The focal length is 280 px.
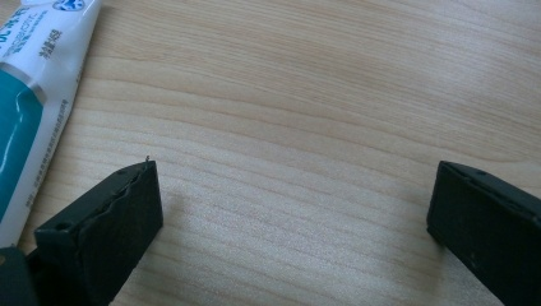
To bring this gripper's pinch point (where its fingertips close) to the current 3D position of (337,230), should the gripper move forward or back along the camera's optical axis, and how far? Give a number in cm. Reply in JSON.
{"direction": "back", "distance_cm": 1.8}

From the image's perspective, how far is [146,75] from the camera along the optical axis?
126 mm

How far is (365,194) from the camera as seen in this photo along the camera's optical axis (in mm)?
100

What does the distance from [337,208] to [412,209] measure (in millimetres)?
27

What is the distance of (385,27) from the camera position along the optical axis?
0.141 metres

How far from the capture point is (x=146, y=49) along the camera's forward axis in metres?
0.134

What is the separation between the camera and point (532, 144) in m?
0.109

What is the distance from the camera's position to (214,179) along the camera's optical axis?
103mm

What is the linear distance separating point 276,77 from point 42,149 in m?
0.095

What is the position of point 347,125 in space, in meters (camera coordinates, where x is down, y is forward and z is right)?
(-0.011, 0.114, 0.032)

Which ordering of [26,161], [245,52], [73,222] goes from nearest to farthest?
1. [73,222]
2. [26,161]
3. [245,52]

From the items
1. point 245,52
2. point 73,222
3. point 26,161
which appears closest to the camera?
point 73,222

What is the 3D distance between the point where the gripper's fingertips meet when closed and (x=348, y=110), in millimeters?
35

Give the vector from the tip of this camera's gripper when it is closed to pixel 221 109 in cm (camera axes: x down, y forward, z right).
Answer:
(-2.5, 0.5, -2.9)

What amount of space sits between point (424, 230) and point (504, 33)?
4.58 inches

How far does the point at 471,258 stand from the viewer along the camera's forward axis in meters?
0.069

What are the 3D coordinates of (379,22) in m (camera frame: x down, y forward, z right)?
(-0.067, 0.142, 0.057)

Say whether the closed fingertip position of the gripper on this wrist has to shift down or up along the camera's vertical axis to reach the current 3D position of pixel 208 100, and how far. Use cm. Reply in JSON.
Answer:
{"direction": "up", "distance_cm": 2.9}

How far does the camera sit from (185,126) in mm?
114

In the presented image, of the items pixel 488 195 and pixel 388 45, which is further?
pixel 388 45

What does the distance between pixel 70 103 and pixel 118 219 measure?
8.1 cm

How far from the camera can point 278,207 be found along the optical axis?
0.098m

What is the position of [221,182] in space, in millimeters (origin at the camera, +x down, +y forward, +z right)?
(11, 103, -18)

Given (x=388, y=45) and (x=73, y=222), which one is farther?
(x=388, y=45)

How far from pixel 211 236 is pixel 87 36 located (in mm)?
110

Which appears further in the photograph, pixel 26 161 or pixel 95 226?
pixel 26 161
